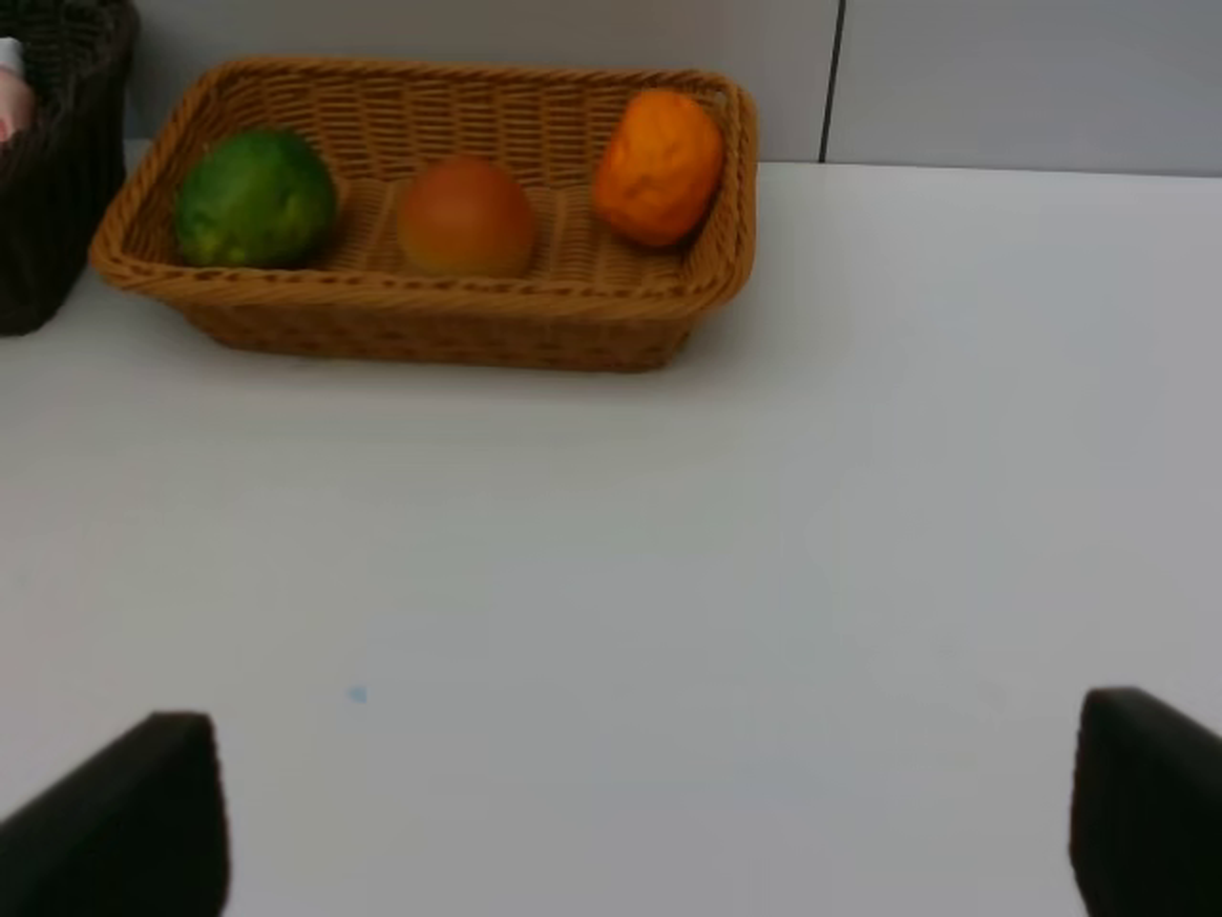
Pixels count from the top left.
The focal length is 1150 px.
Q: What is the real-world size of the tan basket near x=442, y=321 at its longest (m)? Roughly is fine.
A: around 0.30 m
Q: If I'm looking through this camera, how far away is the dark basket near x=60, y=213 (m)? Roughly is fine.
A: around 0.57 m
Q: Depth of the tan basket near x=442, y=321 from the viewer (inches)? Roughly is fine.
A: around 21 in
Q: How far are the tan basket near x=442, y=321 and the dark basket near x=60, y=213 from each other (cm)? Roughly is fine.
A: around 21 cm
